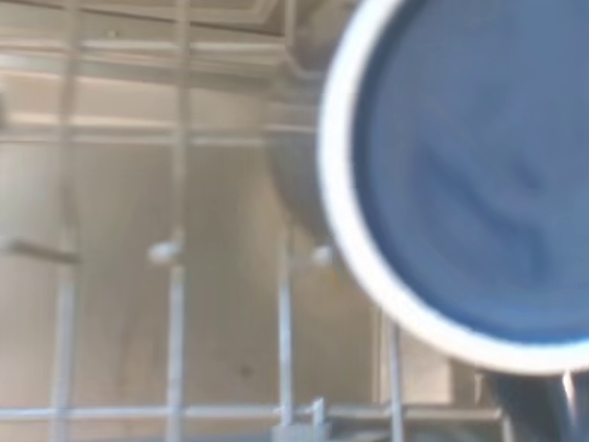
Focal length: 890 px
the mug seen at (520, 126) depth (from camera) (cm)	16.7
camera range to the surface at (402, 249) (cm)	16.2
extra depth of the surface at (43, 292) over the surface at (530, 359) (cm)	35.9
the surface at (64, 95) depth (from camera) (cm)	51.8
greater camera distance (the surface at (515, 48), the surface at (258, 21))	surface at (258, 21)
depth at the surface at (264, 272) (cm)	57.4
